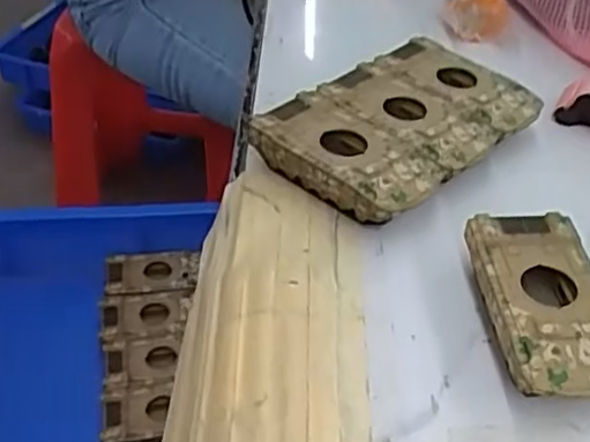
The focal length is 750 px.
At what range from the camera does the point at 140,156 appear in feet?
5.167

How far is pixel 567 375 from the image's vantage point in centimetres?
28.2

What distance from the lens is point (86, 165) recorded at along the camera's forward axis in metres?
1.614

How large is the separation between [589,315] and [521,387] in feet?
0.147

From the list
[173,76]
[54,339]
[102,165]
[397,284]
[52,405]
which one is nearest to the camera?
[397,284]

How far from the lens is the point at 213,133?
1468 millimetres

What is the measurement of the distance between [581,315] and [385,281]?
8.8 cm

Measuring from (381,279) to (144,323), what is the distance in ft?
1.244

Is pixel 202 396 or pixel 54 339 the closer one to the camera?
pixel 202 396

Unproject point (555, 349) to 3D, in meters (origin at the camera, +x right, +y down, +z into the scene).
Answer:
(0.103, 0.051, 0.288)

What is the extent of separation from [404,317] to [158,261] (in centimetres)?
43.5

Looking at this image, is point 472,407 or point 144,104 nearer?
point 472,407

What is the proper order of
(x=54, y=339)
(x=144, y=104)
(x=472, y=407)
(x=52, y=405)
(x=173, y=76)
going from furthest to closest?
(x=144, y=104) → (x=173, y=76) → (x=54, y=339) → (x=52, y=405) → (x=472, y=407)

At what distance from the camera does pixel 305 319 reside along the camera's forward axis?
31.9 centimetres

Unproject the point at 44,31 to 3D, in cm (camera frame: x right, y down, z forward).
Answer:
(-49.3, -37.5, 156.0)

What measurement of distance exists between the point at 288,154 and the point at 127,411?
315mm

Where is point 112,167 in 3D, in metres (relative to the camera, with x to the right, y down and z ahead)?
(-0.376, -0.110, 1.617)

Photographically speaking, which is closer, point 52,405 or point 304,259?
point 304,259

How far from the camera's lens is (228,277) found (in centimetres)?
34.3

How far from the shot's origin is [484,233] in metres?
0.335

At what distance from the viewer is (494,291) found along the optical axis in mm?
313

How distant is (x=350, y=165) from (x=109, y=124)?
1182mm

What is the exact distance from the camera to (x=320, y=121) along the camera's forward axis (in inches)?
15.51
